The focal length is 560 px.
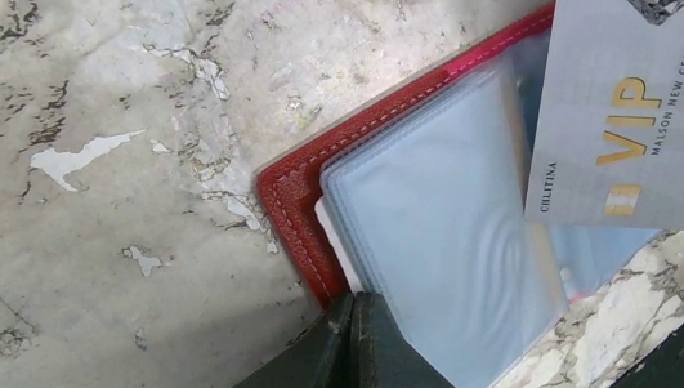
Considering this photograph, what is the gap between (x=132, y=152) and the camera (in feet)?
0.39

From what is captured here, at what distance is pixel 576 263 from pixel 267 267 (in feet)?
0.35

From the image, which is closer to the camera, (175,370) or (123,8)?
(123,8)

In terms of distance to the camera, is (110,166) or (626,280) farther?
(626,280)

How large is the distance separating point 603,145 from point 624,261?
0.223 ft

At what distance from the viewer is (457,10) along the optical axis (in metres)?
0.15

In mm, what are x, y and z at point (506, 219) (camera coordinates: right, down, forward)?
(49, 8, 160)

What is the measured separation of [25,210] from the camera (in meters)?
0.11

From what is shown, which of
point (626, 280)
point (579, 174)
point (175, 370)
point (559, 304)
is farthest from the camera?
point (626, 280)

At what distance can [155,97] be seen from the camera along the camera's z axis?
119mm

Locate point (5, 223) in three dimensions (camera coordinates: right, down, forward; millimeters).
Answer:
(-64, 6, 111)

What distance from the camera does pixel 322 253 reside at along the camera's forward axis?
5.54 inches

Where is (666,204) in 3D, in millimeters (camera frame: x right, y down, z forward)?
(95, 3, 156)

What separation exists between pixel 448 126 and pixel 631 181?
0.06 metres

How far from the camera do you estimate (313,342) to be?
10.4 centimetres

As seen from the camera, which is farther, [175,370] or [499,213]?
[499,213]

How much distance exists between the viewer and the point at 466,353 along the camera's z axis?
0.539ft

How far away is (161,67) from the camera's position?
0.12m

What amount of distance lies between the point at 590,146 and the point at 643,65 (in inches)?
1.02

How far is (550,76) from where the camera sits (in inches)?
5.48

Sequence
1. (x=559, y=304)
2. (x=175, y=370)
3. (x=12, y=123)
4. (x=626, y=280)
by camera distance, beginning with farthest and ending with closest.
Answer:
(x=626, y=280)
(x=559, y=304)
(x=175, y=370)
(x=12, y=123)

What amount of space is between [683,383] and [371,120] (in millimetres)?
239

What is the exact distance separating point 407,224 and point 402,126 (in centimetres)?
2.5
